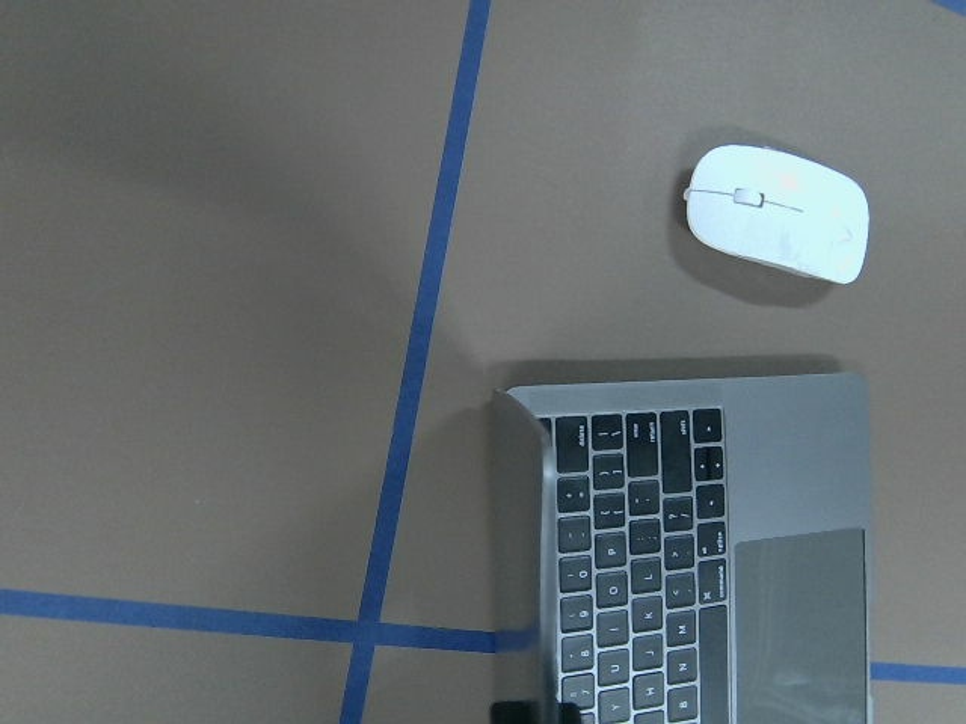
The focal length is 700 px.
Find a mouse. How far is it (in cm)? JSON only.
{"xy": [770, 207], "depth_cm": 35.8}
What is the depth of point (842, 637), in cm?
36.0
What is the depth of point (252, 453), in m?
0.305
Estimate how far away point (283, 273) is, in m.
0.310
